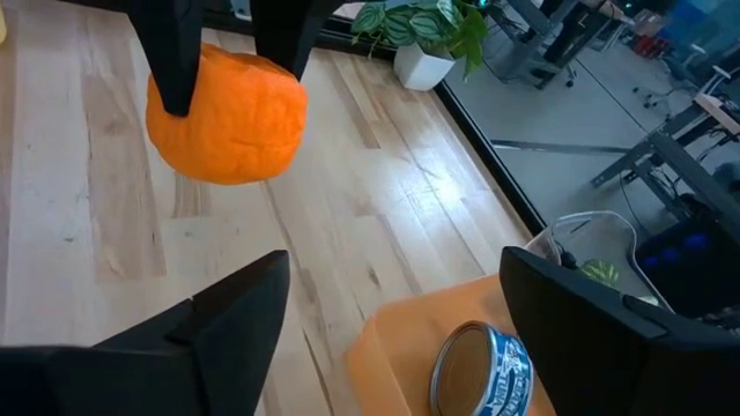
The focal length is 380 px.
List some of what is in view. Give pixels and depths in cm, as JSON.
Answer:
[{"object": "orange", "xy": [227, 113], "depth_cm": 15.1}]

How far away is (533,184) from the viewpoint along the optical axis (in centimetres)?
244.2

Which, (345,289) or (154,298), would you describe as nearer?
(154,298)

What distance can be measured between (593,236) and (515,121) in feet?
8.74

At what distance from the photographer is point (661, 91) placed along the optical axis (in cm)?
415.5

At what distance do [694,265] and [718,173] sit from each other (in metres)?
0.78

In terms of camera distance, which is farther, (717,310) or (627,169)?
(627,169)

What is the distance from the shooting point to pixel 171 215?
0.993ft

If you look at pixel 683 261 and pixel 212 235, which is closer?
pixel 212 235

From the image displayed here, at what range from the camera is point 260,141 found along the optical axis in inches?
6.40

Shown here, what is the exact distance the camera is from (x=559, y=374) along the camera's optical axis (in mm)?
83

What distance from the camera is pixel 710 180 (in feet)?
7.35

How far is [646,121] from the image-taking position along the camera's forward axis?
12.649 feet

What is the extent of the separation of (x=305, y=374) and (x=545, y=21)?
11.216 feet

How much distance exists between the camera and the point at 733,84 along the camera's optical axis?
149.40 inches

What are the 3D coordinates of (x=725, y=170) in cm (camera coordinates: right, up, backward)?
(243.8, 22.9, -253.6)

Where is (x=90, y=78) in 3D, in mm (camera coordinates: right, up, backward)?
(-258, 117, -346)

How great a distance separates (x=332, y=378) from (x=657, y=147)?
3.00 meters
